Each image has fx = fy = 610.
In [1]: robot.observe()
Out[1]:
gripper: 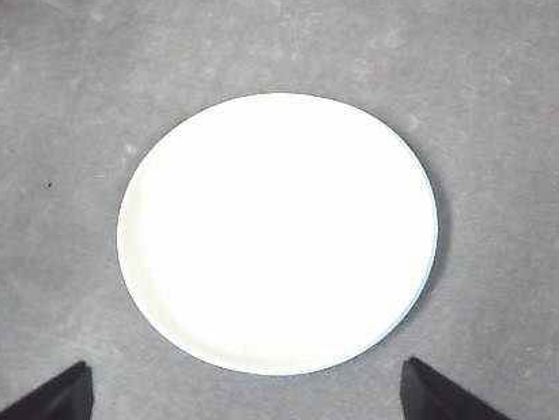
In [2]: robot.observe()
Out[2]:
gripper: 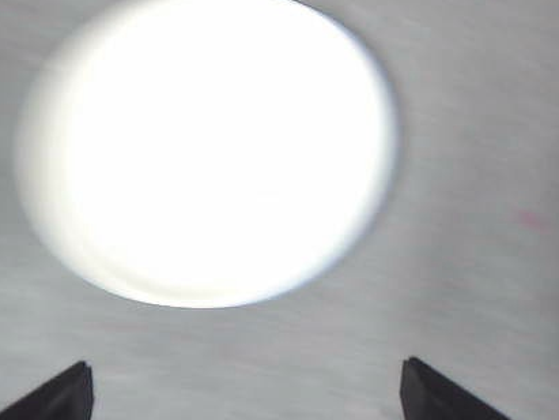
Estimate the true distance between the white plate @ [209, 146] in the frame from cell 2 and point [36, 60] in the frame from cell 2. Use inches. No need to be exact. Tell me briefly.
Around 6 inches.
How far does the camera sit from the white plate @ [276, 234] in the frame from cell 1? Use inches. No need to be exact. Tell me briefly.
Roughly 17 inches from the viewpoint.
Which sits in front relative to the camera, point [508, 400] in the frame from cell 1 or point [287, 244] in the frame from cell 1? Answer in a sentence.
It's point [508, 400] in the frame from cell 1.
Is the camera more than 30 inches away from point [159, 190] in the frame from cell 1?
No
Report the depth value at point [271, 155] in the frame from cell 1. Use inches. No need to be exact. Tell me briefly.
Roughly 18 inches from the viewpoint.
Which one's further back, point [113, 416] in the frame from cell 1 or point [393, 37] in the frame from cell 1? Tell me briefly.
point [393, 37] in the frame from cell 1
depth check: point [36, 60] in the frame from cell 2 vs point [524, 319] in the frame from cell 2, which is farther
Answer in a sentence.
It would be point [36, 60] in the frame from cell 2.
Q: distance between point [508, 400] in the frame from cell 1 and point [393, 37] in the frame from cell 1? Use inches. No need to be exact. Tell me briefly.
About 11 inches apart.
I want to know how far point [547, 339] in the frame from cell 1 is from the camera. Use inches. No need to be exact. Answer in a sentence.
It's 15 inches away.
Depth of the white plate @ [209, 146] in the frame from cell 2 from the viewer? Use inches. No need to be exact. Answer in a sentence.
It's 15 inches away.
